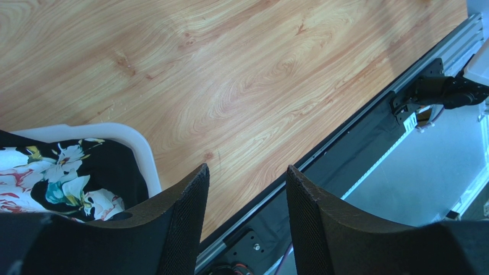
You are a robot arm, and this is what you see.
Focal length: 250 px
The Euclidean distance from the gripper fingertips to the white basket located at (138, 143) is 13.6 cm.
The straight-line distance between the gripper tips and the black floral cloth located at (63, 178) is 13.8 cm.
